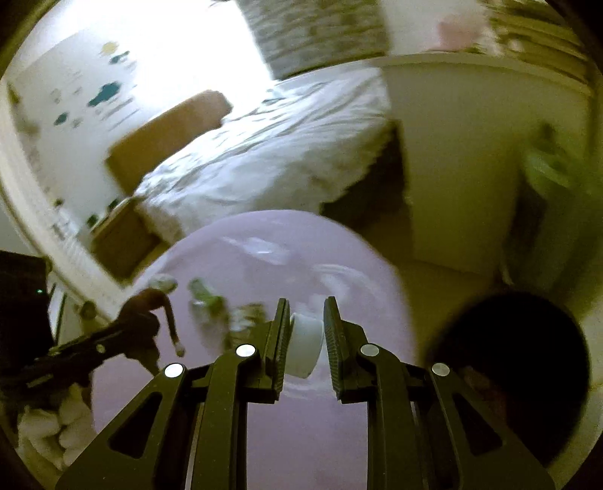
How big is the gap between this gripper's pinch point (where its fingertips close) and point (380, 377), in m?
0.068

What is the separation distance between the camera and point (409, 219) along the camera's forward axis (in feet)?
3.350

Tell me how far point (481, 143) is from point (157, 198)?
1.740 m

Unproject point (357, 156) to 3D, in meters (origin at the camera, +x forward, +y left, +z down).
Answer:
(0.840, -0.210, -0.371)

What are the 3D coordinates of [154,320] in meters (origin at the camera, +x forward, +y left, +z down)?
(0.125, 0.097, 0.045)

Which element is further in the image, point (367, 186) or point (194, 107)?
point (194, 107)

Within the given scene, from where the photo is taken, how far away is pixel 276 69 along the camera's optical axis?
1.729m

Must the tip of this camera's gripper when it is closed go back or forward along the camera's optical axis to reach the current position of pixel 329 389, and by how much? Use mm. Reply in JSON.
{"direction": "forward", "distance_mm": 55}

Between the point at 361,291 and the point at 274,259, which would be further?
the point at 274,259

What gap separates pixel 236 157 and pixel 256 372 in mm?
1205

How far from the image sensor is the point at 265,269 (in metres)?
0.326

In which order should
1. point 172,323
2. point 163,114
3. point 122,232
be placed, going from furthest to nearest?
point 163,114
point 122,232
point 172,323

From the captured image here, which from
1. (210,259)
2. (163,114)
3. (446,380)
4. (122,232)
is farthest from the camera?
(163,114)

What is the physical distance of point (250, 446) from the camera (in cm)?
16.1

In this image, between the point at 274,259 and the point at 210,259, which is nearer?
the point at 274,259

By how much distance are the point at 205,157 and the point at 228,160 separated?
1.955ft

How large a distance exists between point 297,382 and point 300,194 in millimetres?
568

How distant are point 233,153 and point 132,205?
1151 millimetres

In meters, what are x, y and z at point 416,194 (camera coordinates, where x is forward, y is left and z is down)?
(0.658, -0.357, -0.178)

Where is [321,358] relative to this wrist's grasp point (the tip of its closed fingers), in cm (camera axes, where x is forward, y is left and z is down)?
(8.1, -1.6, 6.8)

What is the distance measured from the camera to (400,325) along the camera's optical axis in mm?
200

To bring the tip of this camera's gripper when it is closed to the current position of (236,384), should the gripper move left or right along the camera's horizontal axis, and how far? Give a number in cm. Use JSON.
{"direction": "left", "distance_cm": 2.2}

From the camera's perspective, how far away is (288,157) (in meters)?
0.747

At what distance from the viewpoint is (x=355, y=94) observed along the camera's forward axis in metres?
1.137

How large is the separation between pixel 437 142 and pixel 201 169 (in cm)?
131.3

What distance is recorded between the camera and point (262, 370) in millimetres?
71

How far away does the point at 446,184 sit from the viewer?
558mm
